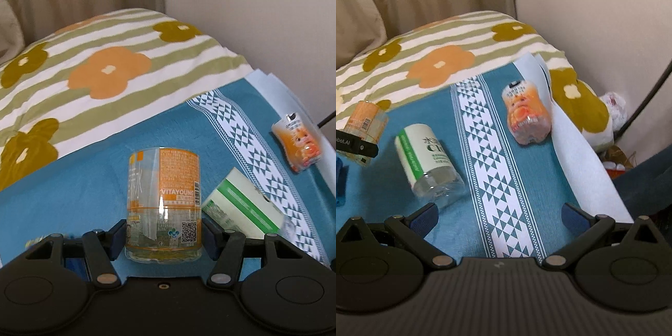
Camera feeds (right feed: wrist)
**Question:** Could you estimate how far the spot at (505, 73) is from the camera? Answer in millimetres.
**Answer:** 357mm

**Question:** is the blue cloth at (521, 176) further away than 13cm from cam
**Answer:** yes

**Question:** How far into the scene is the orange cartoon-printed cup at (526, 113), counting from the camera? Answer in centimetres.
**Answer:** 23.6cm

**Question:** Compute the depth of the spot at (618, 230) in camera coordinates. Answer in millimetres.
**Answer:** 79mm

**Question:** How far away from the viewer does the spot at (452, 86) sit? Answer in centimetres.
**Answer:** 35.7cm

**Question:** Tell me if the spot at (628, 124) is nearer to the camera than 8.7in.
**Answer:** no

